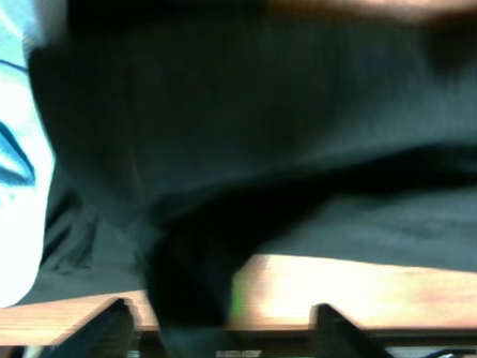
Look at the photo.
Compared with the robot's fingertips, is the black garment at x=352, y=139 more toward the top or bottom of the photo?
top
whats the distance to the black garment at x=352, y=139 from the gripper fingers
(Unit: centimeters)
7.4 cm
